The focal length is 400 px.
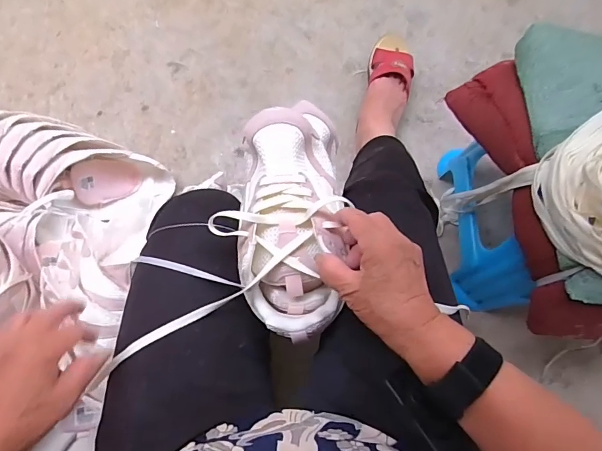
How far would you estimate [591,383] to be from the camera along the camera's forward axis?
72.0cm

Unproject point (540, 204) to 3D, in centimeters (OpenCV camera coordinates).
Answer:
(27.2, -2.4, 45.5)

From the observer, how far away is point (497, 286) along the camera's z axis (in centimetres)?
62.1

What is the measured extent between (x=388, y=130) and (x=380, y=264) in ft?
1.55

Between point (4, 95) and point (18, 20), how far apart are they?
18.6cm

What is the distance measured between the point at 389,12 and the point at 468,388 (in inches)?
33.11

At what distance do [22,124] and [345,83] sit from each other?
59.8 centimetres

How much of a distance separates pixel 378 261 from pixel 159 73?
738 millimetres

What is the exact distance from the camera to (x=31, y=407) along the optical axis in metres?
0.28

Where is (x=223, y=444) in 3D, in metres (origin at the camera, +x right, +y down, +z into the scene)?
(-0.060, 0.169, 0.308)

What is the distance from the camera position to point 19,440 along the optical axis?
27.3 cm

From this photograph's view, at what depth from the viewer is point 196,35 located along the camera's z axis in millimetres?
862

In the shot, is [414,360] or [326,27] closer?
[414,360]

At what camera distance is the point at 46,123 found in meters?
0.70

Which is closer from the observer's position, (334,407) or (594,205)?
(334,407)

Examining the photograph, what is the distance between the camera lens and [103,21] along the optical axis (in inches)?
34.58

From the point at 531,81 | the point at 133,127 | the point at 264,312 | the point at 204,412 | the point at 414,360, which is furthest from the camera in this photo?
the point at 133,127

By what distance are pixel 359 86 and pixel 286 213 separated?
0.53m

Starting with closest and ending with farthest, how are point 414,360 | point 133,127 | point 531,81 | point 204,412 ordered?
point 414,360
point 204,412
point 531,81
point 133,127

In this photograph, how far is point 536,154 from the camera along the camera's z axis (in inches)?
18.56

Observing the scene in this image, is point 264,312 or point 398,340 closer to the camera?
point 398,340

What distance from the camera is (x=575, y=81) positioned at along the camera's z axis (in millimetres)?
465

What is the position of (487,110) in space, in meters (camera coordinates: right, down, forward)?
(0.244, -0.150, 0.523)
